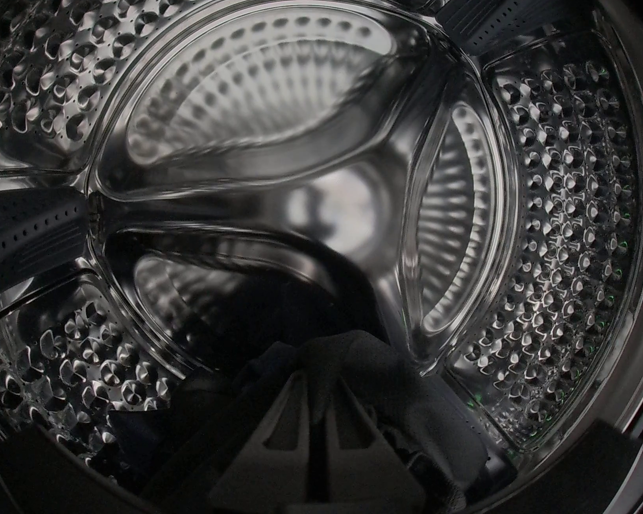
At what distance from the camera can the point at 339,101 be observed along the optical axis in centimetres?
13.5

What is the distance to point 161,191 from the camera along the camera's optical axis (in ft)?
0.46

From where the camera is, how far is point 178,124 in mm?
130

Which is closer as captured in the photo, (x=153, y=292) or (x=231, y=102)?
(x=231, y=102)

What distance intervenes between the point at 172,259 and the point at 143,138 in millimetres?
117

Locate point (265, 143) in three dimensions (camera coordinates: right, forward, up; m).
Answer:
(-0.041, 0.137, 0.084)

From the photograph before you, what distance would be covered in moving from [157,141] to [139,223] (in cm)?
7.6

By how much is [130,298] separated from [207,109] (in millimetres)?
194

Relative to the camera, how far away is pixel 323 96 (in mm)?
134

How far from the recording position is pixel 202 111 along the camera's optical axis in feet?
0.42

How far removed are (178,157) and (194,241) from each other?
0.07 meters

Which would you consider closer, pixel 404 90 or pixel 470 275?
pixel 404 90

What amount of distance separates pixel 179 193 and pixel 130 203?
58 mm

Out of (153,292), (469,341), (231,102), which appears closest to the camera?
(231,102)

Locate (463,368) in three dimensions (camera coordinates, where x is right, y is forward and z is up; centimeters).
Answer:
(19.3, 22.1, -14.8)

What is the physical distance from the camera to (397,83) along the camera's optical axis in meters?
0.14

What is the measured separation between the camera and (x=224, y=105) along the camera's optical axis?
0.13 metres

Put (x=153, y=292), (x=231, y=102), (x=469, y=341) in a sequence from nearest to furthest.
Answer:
(x=231, y=102) < (x=153, y=292) < (x=469, y=341)

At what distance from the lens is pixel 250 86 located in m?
0.12

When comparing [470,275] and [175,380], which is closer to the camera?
[175,380]

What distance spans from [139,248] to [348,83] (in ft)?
0.77

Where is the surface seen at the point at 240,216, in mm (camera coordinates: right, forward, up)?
(-64, 152, 32)

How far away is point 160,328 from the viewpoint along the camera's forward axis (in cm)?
18.1
